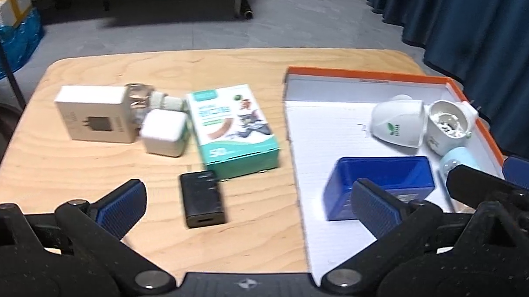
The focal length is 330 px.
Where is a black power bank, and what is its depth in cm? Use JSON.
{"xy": [204, 198], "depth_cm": 25.6}
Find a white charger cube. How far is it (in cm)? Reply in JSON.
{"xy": [164, 133], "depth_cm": 29.8}
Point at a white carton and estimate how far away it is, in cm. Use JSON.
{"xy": [95, 117], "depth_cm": 29.2}
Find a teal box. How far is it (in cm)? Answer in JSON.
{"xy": [234, 133], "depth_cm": 29.6}
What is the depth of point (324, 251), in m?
0.24
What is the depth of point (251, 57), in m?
0.45
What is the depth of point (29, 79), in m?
0.97
